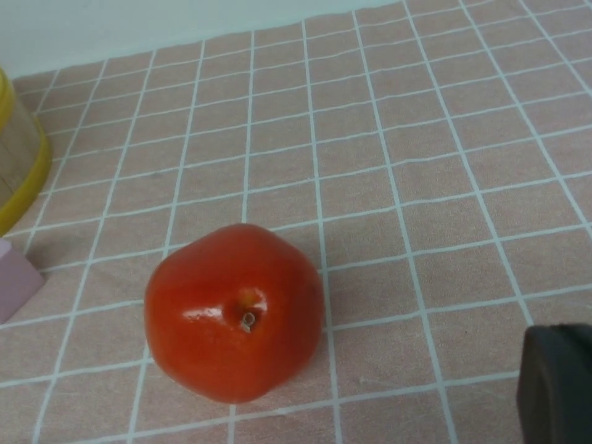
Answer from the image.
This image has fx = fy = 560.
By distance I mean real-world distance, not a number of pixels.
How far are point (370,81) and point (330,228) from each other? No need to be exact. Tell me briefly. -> Going straight from point (370,81) to point (330,228) covers 6 in.
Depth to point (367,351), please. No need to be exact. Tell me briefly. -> Looking through the camera, point (367,351) is about 11 in away.
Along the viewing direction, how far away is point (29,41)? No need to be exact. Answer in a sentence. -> Seen from the camera, point (29,41) lies at a depth of 22 in.
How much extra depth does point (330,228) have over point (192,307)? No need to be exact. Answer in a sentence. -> The additional distance from the camera to point (330,228), beyond point (192,307), is 4 in.
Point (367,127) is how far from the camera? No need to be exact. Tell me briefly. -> The distance between the lens and point (367,127) is 16 in.
